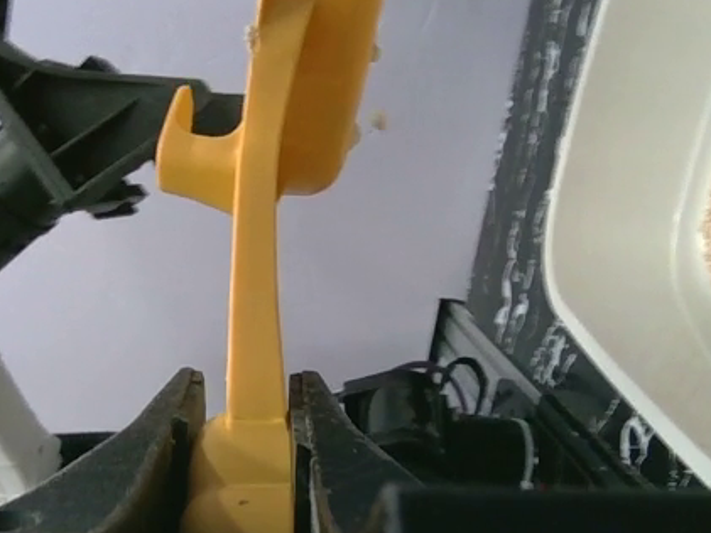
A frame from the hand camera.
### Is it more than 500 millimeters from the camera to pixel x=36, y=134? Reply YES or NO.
NO

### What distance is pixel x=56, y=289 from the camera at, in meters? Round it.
0.81

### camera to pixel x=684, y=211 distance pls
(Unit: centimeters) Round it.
41

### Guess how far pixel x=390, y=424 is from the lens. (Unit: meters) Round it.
0.51

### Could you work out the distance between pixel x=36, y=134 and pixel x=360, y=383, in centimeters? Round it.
30

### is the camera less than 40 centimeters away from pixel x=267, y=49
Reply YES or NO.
YES

